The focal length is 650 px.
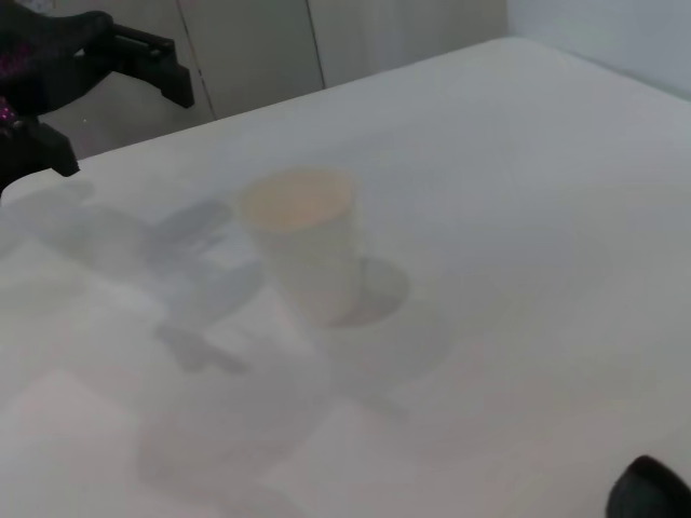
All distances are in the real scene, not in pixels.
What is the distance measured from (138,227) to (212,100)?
1.404 m

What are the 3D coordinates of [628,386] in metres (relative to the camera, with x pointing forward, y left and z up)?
(0.339, -0.142, -0.065)

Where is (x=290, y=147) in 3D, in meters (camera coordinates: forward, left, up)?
(0.635, 0.060, 0.110)

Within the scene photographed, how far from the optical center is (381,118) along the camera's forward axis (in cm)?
66.1

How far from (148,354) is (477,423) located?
20.9 cm

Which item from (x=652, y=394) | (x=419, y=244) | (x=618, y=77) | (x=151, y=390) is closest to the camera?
(x=652, y=394)

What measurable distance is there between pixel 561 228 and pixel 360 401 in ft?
0.672

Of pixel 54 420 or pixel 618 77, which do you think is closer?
pixel 54 420

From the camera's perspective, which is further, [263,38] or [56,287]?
[263,38]

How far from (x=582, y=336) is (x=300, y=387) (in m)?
0.162

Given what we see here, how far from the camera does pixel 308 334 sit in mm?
407

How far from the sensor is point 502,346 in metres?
0.374

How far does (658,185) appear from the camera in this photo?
0.490 metres

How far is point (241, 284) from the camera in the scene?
1.511 feet

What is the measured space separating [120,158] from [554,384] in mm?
500

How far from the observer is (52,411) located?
1.255ft

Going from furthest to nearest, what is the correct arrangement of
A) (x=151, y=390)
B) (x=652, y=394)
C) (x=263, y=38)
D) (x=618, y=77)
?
(x=263, y=38), (x=618, y=77), (x=151, y=390), (x=652, y=394)

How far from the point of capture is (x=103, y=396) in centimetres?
38.7

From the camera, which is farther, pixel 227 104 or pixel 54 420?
pixel 227 104

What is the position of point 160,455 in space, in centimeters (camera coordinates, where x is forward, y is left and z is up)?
(34.5, 10.1, -10.2)

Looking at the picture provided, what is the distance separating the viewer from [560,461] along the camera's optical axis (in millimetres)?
308

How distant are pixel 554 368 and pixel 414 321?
8.8 cm

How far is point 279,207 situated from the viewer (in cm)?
41.2
